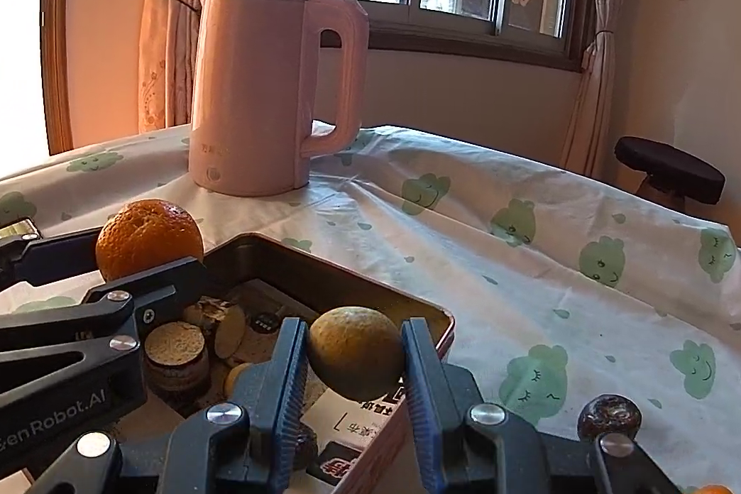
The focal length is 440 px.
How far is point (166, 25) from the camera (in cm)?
87.0
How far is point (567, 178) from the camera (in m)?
0.402
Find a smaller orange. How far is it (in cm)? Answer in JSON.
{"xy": [150, 232], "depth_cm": 15.7}
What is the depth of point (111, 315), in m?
0.110
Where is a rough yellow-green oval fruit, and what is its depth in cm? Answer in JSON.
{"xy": [354, 344], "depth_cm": 10.6}
